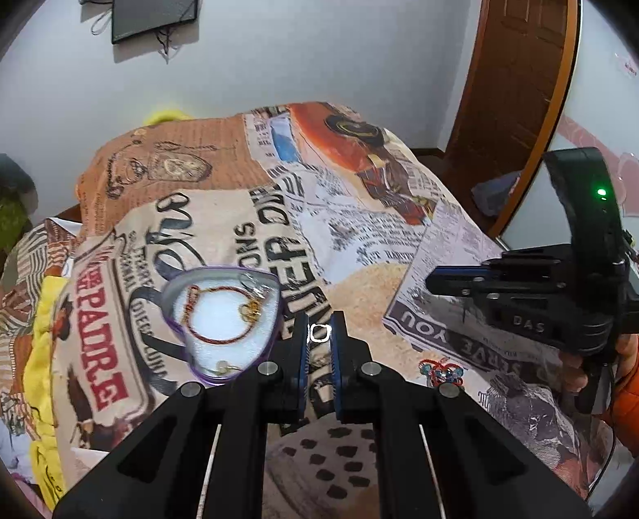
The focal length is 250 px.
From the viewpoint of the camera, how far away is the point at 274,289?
19.8 centimetres

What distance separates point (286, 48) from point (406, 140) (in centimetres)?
120.2

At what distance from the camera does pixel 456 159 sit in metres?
1.782

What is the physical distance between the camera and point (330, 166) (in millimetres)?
523

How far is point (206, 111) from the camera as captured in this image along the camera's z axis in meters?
1.005

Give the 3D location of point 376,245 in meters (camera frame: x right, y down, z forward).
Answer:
(0.058, -0.014, 0.252)

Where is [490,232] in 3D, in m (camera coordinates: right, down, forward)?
(0.923, -0.143, 1.124)

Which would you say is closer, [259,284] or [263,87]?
[259,284]

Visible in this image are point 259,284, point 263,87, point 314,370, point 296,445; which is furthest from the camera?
point 263,87

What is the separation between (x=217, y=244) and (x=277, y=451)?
195 millimetres

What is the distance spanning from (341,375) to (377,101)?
1.737 m

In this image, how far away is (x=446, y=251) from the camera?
30.0 cm

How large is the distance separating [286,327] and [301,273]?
6.2 centimetres

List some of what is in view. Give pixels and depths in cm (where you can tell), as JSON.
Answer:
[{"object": "heart-shaped purple tin", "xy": [222, 320], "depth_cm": 17.9}, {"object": "small silver ring", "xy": [319, 333]}, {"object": "bed", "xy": [361, 239], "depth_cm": 26.0}]

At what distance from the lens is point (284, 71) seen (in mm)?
1025

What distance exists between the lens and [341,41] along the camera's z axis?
0.989 metres

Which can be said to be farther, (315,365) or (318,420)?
(315,365)

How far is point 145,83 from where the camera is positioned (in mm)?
729
